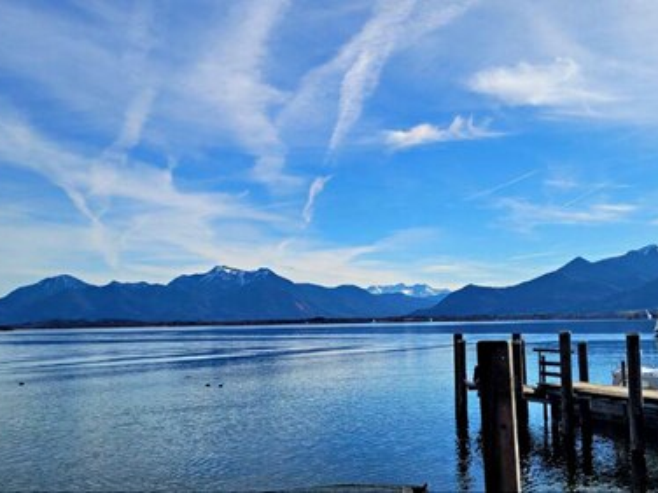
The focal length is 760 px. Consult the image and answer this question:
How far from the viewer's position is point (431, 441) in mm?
31610

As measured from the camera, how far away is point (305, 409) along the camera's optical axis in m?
43.1

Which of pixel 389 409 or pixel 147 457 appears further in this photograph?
pixel 389 409

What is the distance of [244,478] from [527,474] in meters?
9.58

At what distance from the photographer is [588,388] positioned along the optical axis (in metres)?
29.0

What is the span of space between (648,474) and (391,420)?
1524 centimetres

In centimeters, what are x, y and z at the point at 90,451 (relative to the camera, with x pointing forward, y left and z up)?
(3136, 994, -857)

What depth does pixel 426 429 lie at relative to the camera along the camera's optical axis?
3467cm

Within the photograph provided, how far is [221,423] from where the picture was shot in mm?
38627

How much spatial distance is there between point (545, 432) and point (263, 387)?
29320mm

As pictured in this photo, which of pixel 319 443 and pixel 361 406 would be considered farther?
pixel 361 406

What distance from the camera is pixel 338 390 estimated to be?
175 ft

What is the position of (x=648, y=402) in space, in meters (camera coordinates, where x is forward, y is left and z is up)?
(25.08, -10.59, -5.20)

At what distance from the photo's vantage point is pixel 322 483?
24464mm

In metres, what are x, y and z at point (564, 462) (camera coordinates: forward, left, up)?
(26.86, -8.36, -7.69)

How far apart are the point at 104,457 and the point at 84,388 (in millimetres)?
30056

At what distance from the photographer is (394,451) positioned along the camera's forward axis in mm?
29649

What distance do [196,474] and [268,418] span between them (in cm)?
1377

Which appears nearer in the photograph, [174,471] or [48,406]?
[174,471]

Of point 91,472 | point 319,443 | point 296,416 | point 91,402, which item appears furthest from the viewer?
point 91,402

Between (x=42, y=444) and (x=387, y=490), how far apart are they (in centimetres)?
2008

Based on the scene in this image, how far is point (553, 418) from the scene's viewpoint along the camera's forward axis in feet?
101

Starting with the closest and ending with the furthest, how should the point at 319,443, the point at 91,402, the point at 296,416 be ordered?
the point at 319,443, the point at 296,416, the point at 91,402
